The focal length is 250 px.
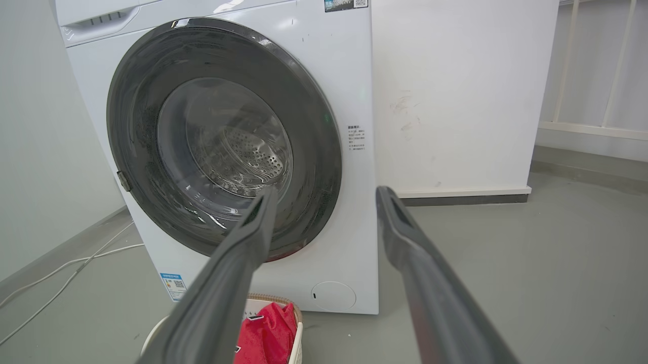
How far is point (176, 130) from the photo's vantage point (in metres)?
0.552

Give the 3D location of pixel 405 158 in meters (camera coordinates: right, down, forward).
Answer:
(0.357, -0.092, 1.067)

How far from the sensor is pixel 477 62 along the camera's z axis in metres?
0.872

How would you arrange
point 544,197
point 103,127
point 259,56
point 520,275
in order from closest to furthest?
1. point 259,56
2. point 103,127
3. point 520,275
4. point 544,197

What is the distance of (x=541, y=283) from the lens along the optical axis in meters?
0.682

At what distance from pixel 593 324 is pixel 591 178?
88.4cm

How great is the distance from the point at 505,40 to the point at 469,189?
0.578 meters

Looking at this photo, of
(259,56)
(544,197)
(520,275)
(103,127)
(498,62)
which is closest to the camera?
(259,56)

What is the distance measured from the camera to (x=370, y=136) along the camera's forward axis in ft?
1.468

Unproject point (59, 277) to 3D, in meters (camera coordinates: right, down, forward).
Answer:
(-1.062, 0.397, 0.963)

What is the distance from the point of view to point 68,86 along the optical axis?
42.45 inches

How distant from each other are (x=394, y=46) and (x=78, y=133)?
1.436 meters

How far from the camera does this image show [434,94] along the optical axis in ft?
3.089

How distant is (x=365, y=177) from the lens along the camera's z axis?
18.97 inches

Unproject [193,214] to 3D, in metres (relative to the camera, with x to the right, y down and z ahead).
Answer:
(-0.292, 0.079, 0.568)

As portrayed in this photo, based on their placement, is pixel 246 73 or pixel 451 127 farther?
pixel 451 127

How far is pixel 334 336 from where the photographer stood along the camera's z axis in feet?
2.057

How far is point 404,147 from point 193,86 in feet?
2.706

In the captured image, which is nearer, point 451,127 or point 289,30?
point 289,30

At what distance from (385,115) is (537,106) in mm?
553

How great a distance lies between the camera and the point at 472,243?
875mm

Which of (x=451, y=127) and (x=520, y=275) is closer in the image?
(x=520, y=275)

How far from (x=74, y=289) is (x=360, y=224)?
1.112 metres
